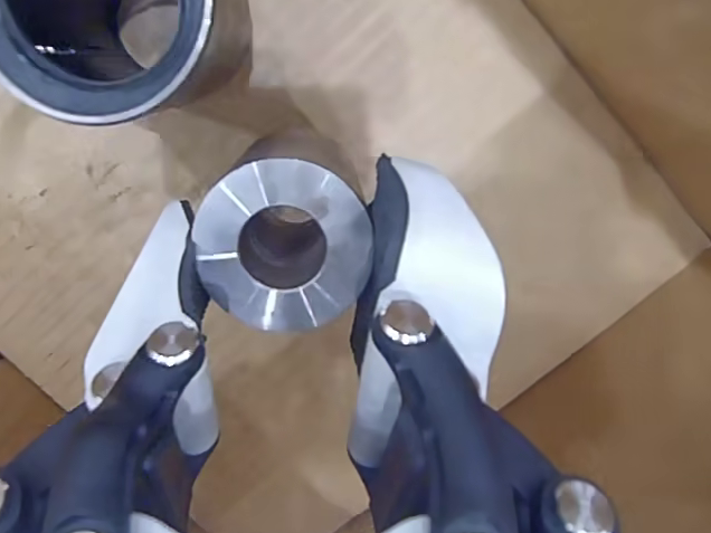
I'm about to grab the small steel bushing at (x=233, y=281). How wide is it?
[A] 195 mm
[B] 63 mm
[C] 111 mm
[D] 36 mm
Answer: D
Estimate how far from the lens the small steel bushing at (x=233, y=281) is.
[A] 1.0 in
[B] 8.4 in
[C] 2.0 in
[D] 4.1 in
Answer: D
